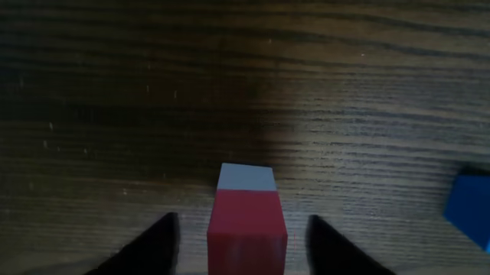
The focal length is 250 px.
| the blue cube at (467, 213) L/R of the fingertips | right |
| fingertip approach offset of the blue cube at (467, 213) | 2.8 centimeters |
